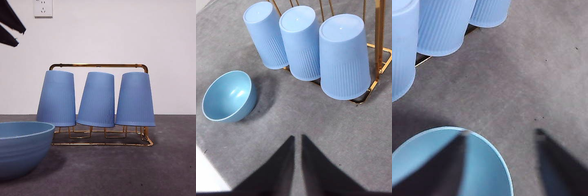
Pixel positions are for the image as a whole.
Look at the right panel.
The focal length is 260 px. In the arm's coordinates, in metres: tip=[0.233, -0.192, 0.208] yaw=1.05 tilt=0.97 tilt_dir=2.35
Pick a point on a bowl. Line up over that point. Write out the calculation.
Bowl: at (486, 184)
Where the gripper would land: (438, 195)
Offset right in the image ≈ 0.041 m
Offset up in the image ≈ 0.007 m
Image right, in the arm's axes = (cos(yaw), sin(yaw)) = (cos(1.05), sin(1.05)) = (0.498, 0.867)
Image up, in the arm's axes = (-sin(yaw), cos(yaw)) = (-0.867, 0.498)
Move = offset right × image right + offset up × image up = 0.041 × (0.498, 0.867) + 0.007 × (-0.867, 0.498) = (0.014, 0.039) m
Target = tip + move = (0.233, -0.192) + (0.014, 0.039) = (0.247, -0.153) m
Length of the move = √(0.014² + 0.039²) = 0.041 m
Already lined up (within 0.02 m)? 0.041 ≥ 0.02, so no
